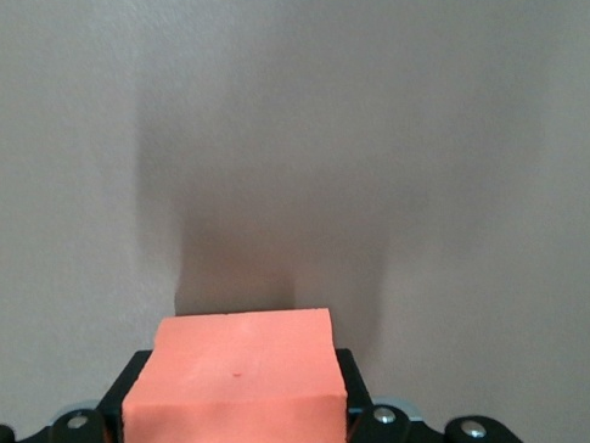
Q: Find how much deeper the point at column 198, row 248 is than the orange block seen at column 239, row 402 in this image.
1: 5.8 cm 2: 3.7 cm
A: 1
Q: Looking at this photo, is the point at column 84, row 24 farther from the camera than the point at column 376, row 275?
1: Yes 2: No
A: 2
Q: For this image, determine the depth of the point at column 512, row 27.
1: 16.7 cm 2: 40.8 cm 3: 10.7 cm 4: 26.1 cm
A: 1
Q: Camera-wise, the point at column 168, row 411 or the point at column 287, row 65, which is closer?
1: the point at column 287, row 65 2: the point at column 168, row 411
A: 2
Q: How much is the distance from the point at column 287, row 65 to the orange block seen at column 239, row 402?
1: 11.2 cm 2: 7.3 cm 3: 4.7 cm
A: 1
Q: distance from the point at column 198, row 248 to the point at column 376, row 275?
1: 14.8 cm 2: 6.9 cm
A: 2
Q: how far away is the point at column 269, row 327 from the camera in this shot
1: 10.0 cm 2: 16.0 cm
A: 2
